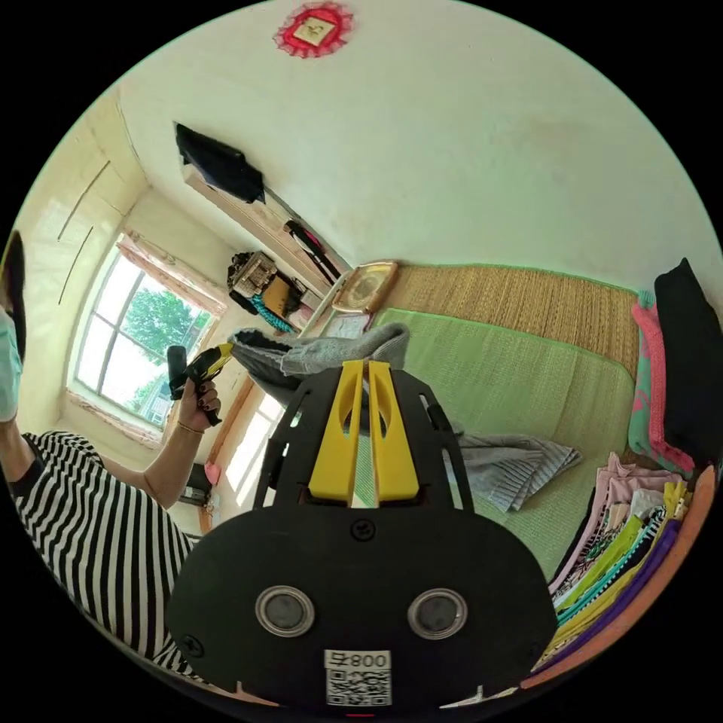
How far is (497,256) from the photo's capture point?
28.15 inches

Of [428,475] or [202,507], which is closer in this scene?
[428,475]

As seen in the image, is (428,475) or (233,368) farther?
(233,368)

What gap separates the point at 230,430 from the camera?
3.396 metres

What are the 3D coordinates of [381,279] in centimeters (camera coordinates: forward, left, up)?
(117.1, -9.3, 51.5)

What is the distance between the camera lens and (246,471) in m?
2.452

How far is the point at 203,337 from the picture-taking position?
2814 millimetres

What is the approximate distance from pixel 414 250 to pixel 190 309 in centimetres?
342.1

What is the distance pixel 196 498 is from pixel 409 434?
476.1cm

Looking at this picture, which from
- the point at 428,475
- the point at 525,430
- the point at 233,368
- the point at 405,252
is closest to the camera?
the point at 428,475

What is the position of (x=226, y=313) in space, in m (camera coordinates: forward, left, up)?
(2.861, 2.192, 0.847)

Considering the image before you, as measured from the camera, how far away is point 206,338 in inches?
110.97

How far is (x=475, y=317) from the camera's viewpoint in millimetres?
754

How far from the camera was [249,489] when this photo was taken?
2.225 metres

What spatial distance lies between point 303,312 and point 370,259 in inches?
60.17

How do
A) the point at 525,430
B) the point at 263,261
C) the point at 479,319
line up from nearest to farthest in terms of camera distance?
the point at 525,430 → the point at 479,319 → the point at 263,261

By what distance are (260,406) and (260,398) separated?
190mm

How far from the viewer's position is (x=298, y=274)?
2.371 meters

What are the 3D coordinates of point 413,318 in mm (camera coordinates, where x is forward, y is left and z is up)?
(948, -220, 224)

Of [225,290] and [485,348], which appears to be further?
[225,290]

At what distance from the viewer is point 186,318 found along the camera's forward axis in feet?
8.536

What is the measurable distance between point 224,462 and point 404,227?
414.2cm

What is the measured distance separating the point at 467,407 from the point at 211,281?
363.3 centimetres
